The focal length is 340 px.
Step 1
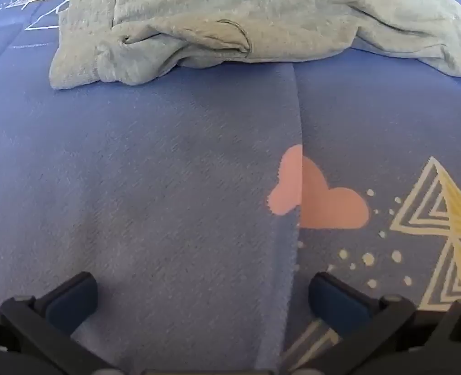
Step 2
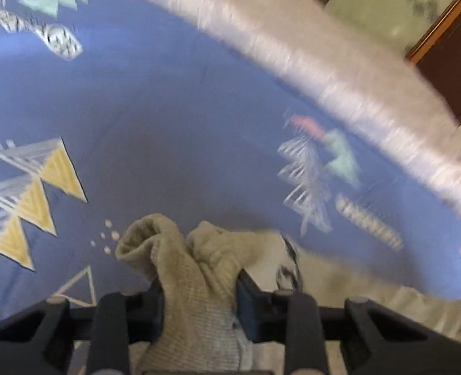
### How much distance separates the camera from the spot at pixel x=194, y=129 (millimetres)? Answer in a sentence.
It's 416 mm away.

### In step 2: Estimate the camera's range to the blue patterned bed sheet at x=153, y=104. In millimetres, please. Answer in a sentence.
It's roughly 403 mm from the lens.

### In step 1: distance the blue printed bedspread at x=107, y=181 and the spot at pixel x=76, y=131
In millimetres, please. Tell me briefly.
Roughly 47 mm in a straight line.

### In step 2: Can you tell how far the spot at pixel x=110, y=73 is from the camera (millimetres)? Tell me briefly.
397 mm from the camera.

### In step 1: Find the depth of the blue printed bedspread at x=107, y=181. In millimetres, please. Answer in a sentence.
That's 172 mm.

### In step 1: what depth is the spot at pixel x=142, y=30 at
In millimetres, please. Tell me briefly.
Approximately 197 mm.

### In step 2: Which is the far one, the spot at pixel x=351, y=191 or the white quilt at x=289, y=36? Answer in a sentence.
My answer is the white quilt at x=289, y=36.

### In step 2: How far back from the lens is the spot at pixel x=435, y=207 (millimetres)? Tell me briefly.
783 mm, roughly.

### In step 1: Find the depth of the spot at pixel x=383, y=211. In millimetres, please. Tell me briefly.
171 mm.

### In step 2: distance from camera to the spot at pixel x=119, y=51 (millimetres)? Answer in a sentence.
I'd estimate 440 mm.

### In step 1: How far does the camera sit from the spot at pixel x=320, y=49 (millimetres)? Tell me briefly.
Maybe 215 mm.

